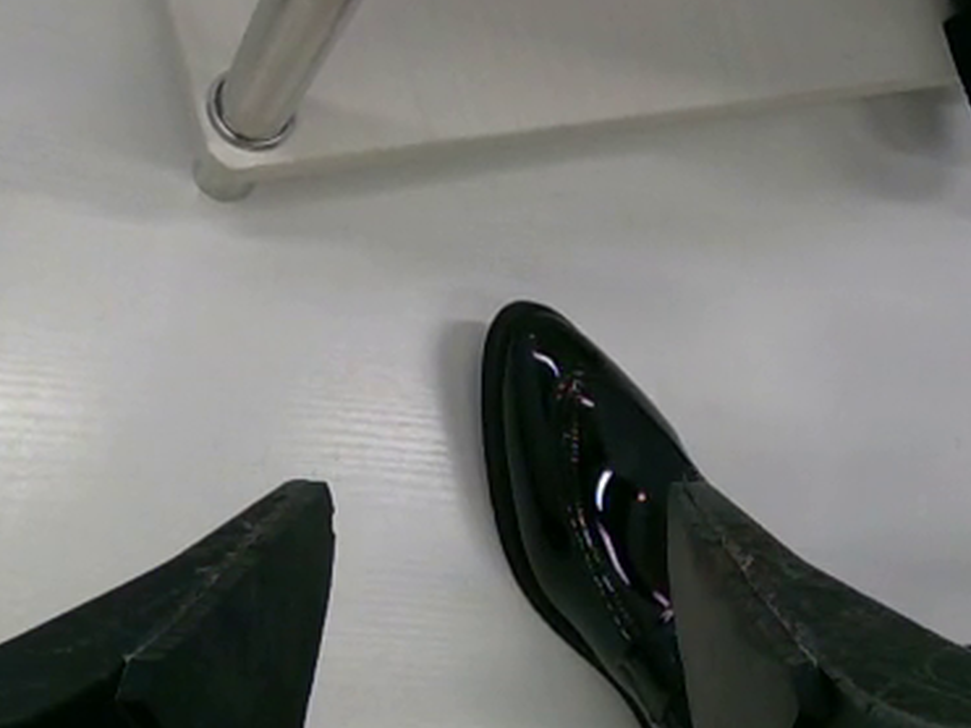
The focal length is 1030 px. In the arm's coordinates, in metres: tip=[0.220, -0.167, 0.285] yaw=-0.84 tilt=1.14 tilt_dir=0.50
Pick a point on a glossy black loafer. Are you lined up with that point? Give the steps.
Glossy black loafer: at (587, 462)
Where the gripper would land if lowered straight down: (209, 563)
Offset right in the picture ≈ 0.131 m
Offset up in the picture ≈ 0.038 m
Picture right, in the arm's axes = (cos(yaw), sin(yaw)) = (cos(-0.84), sin(-0.84)) = (0.667, -0.745)
Picture up, in the arm's axes = (-sin(yaw), cos(yaw)) = (0.745, 0.667)
Move = offset right · picture right + offset up · picture up = 0.131 · (0.667, -0.745) + 0.038 · (0.745, 0.667) = (0.116, -0.072) m
Target = tip + move = (0.220, -0.167) + (0.116, -0.072) = (0.336, -0.239) m
Length of the move = √(0.116² + (-0.072)²) = 0.137 m
Lined up (within 0.02 m)? 0.137 ≥ 0.02, so no
